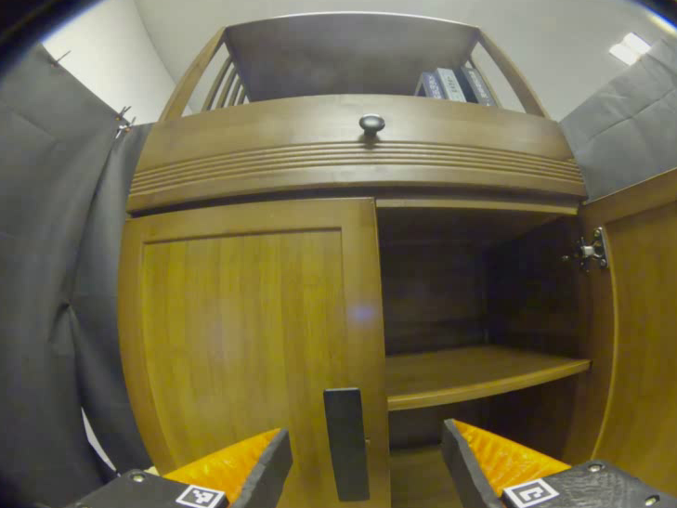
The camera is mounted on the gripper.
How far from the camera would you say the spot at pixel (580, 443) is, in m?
About 0.23 m.
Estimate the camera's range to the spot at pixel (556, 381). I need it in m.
About 0.33 m.
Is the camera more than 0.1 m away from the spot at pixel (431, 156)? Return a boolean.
True
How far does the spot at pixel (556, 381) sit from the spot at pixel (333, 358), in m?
About 0.38 m.
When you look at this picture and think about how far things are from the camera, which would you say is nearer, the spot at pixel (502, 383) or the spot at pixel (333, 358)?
The spot at pixel (333, 358).
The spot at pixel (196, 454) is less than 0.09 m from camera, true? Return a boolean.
False
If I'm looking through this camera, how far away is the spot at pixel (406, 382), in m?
About 0.37 m.
